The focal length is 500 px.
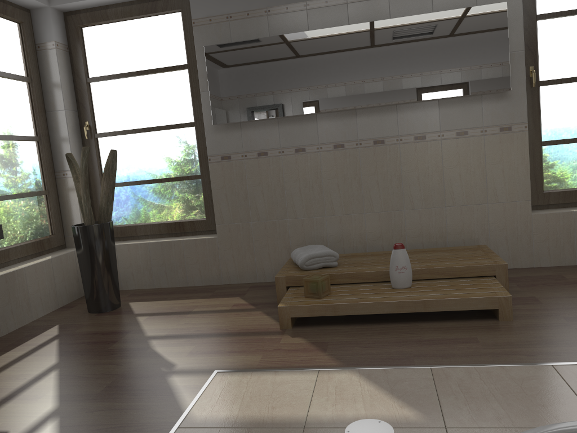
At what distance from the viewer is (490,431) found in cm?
169

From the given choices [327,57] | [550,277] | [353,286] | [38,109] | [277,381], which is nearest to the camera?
[277,381]

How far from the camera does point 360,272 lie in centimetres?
319

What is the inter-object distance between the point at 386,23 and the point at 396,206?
1340 millimetres

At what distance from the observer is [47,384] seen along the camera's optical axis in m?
2.46

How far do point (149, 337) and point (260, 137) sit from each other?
1.76 metres

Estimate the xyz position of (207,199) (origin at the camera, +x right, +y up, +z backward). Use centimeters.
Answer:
(-69, 15, -425)

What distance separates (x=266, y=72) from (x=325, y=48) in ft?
1.56

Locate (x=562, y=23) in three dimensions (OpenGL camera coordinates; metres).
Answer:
(2.00, 1.40, -3.64)

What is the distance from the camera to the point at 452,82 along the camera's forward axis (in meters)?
3.57

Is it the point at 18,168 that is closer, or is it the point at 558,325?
the point at 558,325

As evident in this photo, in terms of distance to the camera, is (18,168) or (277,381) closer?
(277,381)

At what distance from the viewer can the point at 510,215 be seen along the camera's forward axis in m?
3.70

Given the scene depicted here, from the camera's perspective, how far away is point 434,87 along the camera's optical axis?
3.59m

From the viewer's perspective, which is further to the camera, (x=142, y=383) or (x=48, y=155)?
(x=48, y=155)

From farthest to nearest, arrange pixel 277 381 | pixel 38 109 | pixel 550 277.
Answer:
pixel 38 109 → pixel 550 277 → pixel 277 381

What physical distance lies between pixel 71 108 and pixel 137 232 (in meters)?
1.19

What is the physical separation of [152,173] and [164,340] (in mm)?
1844

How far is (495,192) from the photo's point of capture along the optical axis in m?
3.70

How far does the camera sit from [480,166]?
369cm

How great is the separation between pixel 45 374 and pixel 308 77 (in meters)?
2.60

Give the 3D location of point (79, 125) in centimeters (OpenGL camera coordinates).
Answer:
(-184, 80, -438)

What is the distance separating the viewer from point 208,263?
416 centimetres
